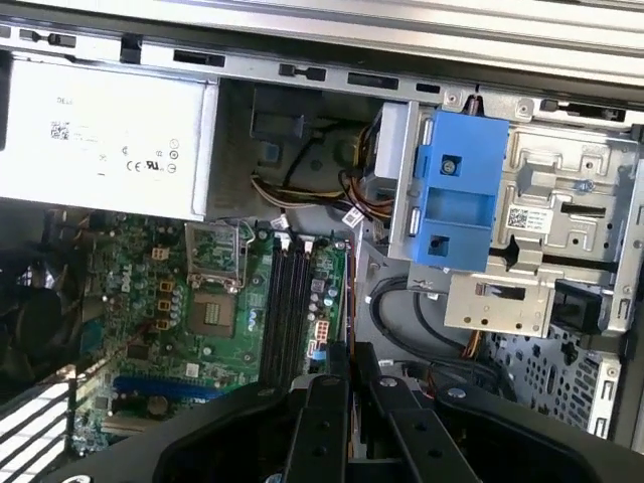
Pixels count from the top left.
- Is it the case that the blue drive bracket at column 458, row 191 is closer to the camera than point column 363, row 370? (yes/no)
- No.
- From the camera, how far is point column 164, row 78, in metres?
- About 0.217 m.
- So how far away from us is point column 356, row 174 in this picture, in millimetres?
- About 302 mm.
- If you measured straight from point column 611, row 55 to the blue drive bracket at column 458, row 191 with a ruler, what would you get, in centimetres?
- About 10.2 cm.
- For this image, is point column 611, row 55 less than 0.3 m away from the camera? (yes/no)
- Yes.
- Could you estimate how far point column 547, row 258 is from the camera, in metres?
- About 0.223 m.
